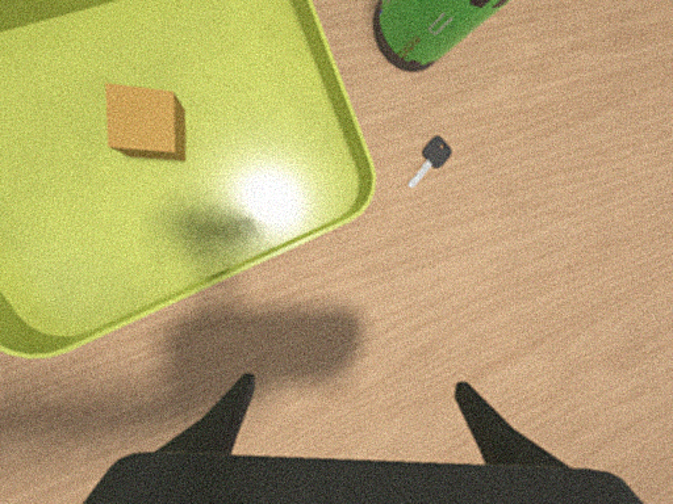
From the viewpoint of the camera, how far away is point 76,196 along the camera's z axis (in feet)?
0.716

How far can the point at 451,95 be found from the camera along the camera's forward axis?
28.5 cm

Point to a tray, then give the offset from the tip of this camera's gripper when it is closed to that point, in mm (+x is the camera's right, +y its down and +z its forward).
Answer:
(158, 214), offset (-138, -89, 85)

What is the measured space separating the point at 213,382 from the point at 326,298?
11.4 cm

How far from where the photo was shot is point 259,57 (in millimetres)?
238

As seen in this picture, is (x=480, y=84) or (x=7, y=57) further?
(x=480, y=84)

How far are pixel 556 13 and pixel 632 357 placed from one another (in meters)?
0.393

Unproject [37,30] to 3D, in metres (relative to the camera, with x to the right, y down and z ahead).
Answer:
(-0.190, -0.141, 0.203)

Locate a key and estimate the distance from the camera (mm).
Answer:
(433,158), 284 mm

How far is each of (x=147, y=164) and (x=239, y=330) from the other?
0.465 ft

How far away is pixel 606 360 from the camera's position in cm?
37.3

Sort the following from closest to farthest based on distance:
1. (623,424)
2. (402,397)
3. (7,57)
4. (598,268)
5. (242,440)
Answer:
(7,57)
(242,440)
(402,397)
(598,268)
(623,424)

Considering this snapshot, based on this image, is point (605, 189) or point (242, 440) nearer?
point (242, 440)

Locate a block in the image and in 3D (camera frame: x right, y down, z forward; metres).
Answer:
[145, 122], at (-0.116, -0.078, 0.193)

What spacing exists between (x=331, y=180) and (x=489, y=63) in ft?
0.607

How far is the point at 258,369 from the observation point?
0.268m

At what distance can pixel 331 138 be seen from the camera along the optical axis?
0.259 meters

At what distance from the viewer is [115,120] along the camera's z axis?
0.188 metres

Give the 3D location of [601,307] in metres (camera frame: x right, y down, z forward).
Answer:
(0.301, 0.063, 0.362)

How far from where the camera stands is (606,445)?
39.0 centimetres
